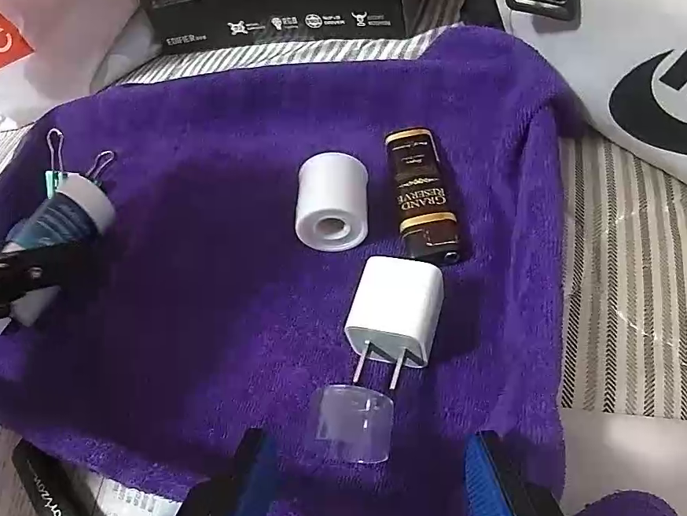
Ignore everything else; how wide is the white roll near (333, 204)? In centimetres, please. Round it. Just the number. 3
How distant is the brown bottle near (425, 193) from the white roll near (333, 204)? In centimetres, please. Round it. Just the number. 4
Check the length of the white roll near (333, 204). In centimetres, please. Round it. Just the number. 4
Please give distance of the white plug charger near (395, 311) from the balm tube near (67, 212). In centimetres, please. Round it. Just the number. 17
